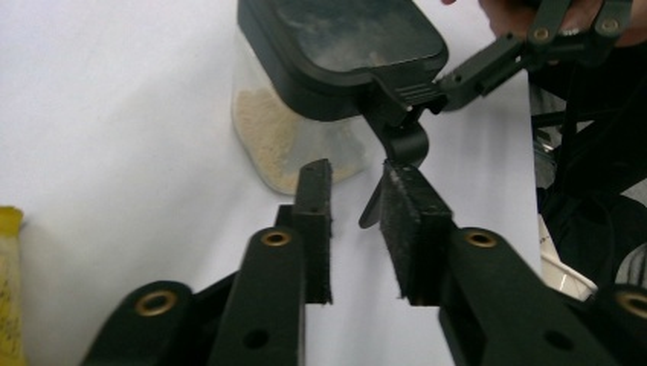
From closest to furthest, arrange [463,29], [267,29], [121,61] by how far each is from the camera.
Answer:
[267,29]
[121,61]
[463,29]

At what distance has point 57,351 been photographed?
0.404 ft

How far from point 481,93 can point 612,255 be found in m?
0.215

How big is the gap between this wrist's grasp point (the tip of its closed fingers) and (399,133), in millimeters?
28

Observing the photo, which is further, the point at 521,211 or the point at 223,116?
the point at 521,211

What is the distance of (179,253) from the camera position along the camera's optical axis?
152mm

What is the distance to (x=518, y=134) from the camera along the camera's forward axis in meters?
0.265

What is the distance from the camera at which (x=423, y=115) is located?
247 millimetres

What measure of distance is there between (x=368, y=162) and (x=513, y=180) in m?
0.115

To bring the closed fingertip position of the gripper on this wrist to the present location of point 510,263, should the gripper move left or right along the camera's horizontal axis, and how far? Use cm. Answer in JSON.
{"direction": "right", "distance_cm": 2.6}

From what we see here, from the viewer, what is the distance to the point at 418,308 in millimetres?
172

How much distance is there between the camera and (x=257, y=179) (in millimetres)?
182

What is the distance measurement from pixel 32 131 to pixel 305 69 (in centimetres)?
14.4

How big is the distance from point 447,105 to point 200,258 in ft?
0.436

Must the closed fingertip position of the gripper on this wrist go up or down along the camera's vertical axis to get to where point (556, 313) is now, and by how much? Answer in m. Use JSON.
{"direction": "down", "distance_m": 0.019}

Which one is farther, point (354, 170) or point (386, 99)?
point (354, 170)

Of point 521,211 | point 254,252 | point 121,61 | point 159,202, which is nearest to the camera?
point 254,252

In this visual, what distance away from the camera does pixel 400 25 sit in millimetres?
142

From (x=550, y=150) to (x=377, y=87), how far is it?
1473mm

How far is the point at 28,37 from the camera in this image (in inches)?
7.36

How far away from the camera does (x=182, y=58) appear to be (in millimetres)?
210

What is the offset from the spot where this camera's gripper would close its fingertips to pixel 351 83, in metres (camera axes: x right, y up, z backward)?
(0.000, 0.038, -0.009)

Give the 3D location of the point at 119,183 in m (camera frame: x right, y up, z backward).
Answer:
(-0.099, 0.000, -0.161)

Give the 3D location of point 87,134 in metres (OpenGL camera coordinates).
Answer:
(-0.121, 0.025, -0.168)

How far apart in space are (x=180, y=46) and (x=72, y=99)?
0.072 meters

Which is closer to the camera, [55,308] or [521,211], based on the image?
[55,308]

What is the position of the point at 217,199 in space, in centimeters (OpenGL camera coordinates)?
(-5.5, -0.8, -17.1)
